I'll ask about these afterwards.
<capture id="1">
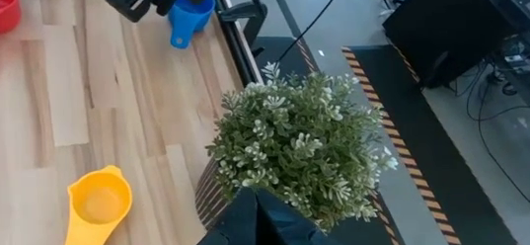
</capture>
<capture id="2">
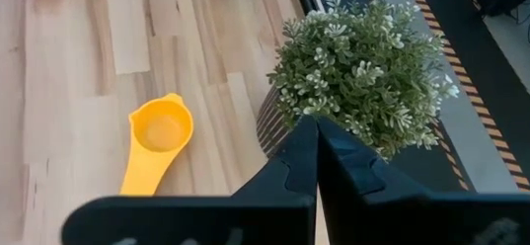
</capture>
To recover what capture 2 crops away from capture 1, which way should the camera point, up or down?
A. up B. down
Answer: A
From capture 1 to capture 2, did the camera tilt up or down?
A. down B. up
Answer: A
